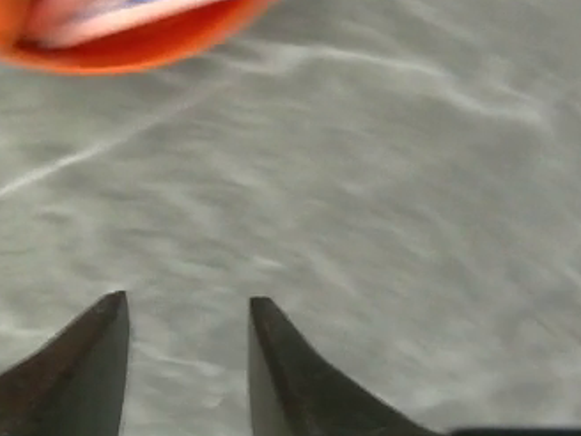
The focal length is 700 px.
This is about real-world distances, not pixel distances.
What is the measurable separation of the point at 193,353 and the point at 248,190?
0.093 meters

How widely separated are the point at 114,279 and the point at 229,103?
10.2 cm

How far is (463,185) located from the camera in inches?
14.99

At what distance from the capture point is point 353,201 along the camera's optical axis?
0.363 metres

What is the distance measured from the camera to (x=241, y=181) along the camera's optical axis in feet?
1.114

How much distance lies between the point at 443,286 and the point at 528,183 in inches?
2.83

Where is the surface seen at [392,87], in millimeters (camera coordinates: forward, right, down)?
(348, 49, -63)

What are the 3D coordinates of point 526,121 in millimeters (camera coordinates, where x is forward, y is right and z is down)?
(380, 122, -50)

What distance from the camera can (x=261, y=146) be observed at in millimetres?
336

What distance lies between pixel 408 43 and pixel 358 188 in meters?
0.074

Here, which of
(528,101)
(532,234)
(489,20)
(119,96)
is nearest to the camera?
(119,96)

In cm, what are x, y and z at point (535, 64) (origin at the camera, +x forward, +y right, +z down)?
(37.0, 12.3, -7.8)

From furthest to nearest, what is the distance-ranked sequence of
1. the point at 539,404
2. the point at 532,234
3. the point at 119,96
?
the point at 539,404 > the point at 532,234 > the point at 119,96

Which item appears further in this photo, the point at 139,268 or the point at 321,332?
the point at 321,332

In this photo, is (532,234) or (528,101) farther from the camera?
(532,234)

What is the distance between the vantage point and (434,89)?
1.168 feet

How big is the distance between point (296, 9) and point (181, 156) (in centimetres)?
8.5

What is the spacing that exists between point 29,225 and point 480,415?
29.6 centimetres

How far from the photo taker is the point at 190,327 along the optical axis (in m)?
0.358

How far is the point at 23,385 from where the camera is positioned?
0.090 m

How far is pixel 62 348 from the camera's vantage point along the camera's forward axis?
0.106m

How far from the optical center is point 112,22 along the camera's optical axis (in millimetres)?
232

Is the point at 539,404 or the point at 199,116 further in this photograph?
the point at 539,404
